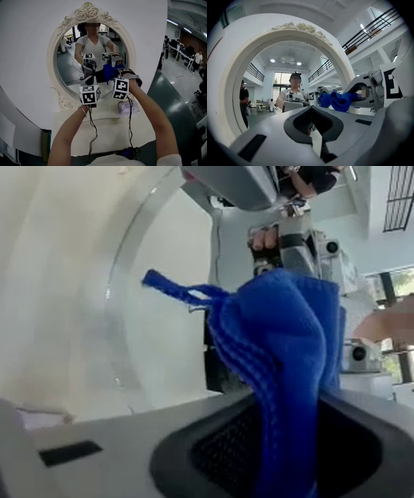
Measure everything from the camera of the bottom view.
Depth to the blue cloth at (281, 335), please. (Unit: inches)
3.5 in
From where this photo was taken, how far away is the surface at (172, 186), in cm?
30.1 cm
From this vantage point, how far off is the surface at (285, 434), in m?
0.081 m
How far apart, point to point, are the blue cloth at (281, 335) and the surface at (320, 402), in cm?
3.5 cm
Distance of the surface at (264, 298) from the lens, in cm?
9.0 cm
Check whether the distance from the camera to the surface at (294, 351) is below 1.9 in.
No
